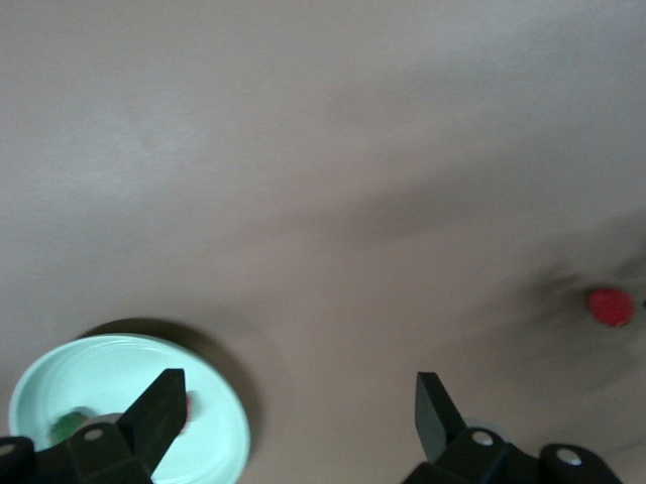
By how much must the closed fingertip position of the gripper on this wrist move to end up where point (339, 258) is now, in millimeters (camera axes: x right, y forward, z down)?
(21, 151, -52)

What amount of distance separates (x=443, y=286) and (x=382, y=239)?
0.068 meters

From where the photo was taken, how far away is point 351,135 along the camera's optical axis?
28.6cm

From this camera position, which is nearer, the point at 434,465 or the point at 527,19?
the point at 434,465

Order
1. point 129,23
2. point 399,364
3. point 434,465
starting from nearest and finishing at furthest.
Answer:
point 434,465 < point 129,23 < point 399,364

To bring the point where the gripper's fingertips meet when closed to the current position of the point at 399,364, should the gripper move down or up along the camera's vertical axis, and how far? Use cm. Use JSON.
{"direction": "down", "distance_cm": 4.3}

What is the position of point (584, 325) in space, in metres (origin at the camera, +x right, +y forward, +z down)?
(0.228, 0.342, 0.070)

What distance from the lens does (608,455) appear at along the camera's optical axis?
15.19 inches

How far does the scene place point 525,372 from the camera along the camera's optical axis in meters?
0.355

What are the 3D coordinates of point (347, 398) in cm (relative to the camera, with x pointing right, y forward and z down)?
(2.0, 35.7, 14.0)

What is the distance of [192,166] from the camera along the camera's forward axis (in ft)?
0.952

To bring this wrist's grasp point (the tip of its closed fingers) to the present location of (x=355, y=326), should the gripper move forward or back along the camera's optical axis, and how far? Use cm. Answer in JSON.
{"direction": "forward", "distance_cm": 17.1}

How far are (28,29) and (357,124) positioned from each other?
0.229m

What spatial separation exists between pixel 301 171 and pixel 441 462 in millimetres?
233

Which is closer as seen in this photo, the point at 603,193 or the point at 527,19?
the point at 527,19

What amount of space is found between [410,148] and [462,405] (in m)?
0.242

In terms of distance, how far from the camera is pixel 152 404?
123 mm

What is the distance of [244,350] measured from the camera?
33.8cm

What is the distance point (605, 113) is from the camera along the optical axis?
11.31 inches

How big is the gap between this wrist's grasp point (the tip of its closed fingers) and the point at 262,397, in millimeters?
209

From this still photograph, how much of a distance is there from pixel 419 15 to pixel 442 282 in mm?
200

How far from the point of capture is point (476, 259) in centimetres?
32.0

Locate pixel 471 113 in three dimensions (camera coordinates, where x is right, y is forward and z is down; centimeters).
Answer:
(10.6, 28.4, -9.7)

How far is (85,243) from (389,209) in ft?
0.787

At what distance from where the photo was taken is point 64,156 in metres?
0.285

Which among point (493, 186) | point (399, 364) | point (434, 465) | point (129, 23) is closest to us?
point (434, 465)
